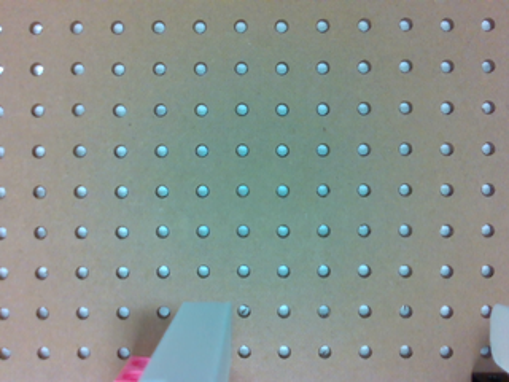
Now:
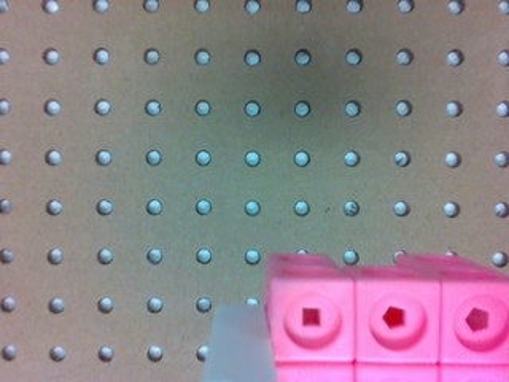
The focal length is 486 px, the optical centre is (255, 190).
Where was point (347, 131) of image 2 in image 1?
[199, 289]
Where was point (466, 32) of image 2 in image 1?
[292, 211]
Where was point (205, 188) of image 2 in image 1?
[85, 337]
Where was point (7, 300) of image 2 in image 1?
out of view
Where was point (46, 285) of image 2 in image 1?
out of view
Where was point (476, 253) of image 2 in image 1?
out of view
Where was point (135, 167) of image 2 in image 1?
[28, 321]
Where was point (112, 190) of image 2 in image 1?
[9, 339]
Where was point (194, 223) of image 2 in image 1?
[76, 365]
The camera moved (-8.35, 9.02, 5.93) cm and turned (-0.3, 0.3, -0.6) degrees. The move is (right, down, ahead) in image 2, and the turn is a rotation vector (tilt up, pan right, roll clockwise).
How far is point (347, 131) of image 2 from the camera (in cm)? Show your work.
In image 1: (199, 289)
Lens distortion: small
Corrected for the turn = (199, 289) rotated by (0.3, -0.3, 0.6) degrees = (195, 286)
Parallax in y = 286 - 131 = 155 px
Pixels from centre = 286 - 190 = 96 px
Depth = (focal length * move down - pixels from centre * move ahead) / parallax = (486 * 9.02 - 96 * 5.93) / 155 = (4383.72 - 569.28) / 155 = 3814.44 / 155 = 24.6 cm
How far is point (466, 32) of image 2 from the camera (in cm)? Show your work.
In image 1: (292, 211)
Lens distortion: small
Corrected for the turn = (292, 211) rotated by (0.3, -0.3, 0.6) degrees = (289, 209)
Parallax in x = 289 - 466 = -177 px
Pixels from centre = 289 - 255 = 34 px
Depth = (focal length * move right - pixels from centre * move ahead) / parallax = (486 * (-8.35) - 34 * 5.93) / (-177) = (-4058.1 - 201.62) / (-177) = -4259.72 / (-177) = 24.1 cm
